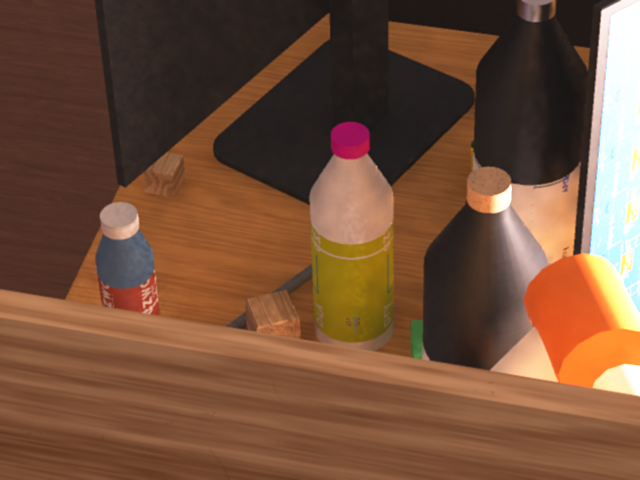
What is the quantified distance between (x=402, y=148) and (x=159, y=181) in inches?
8.91

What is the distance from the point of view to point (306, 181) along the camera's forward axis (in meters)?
1.846

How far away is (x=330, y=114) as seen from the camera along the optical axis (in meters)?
1.914

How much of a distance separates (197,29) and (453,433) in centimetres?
66.4

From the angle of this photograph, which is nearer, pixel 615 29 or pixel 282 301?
pixel 615 29

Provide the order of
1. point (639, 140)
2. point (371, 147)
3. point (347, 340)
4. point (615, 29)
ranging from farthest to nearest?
1. point (371, 147)
2. point (347, 340)
3. point (639, 140)
4. point (615, 29)

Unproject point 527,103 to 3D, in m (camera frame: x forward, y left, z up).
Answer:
(1.564, -0.159, 0.105)

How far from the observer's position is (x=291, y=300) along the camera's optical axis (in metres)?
1.699

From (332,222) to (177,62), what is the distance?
17.9cm

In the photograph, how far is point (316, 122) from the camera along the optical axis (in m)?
1.906

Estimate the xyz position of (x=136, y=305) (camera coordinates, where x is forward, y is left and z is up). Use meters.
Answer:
(1.656, 0.149, -0.053)

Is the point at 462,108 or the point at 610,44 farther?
the point at 462,108

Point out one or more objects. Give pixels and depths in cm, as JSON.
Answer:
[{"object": "bottle", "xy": [534, 121], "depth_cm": 157.2}, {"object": "block", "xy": [165, 175], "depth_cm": 183.1}]

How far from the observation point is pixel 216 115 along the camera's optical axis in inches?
76.10

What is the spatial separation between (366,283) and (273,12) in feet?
0.821

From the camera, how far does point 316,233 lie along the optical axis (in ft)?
5.338

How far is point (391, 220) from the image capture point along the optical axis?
1.627 metres

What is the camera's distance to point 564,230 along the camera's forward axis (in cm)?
166.8
